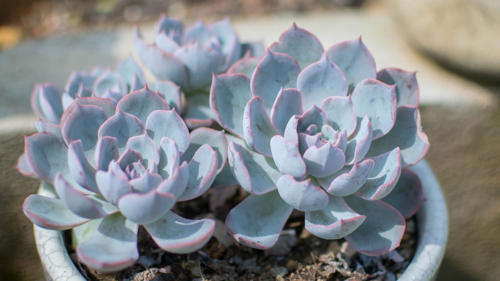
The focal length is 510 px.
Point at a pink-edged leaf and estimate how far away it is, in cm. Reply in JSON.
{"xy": [180, 233], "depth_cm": 23.6}
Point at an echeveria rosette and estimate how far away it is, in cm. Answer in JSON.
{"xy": [322, 144], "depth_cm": 25.1}
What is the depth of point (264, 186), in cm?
25.4
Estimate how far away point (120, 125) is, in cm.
25.1
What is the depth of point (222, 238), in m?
0.294
